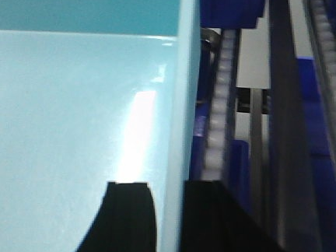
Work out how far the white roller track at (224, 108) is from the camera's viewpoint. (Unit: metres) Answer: about 0.554 m
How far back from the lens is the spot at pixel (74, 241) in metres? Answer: about 0.201 m
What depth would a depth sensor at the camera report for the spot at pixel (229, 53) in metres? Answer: about 0.667 m
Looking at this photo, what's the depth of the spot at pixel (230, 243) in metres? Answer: about 0.085 m
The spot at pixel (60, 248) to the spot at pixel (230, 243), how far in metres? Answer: about 0.140 m
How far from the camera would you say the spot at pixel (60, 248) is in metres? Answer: about 0.201 m
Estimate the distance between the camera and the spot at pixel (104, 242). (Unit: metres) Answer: about 0.086 m
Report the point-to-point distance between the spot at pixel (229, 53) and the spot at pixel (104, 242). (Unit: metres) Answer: about 0.612 m
